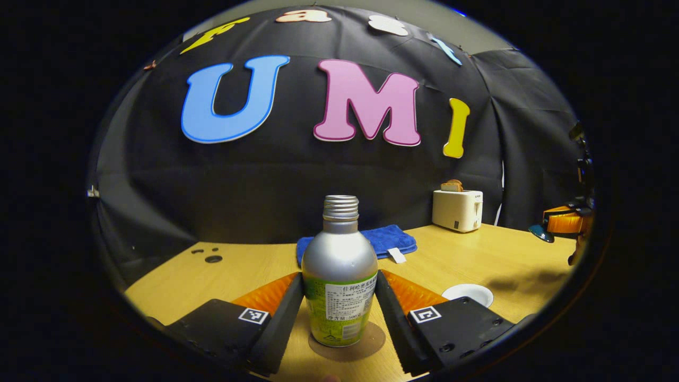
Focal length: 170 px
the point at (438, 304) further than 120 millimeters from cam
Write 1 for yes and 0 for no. 0
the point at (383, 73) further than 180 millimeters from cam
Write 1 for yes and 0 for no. 1
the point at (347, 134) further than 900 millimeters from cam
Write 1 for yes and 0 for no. 0
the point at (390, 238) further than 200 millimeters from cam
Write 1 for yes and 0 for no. 1
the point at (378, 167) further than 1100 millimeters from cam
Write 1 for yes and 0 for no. 0
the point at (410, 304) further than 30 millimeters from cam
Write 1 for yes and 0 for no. 1
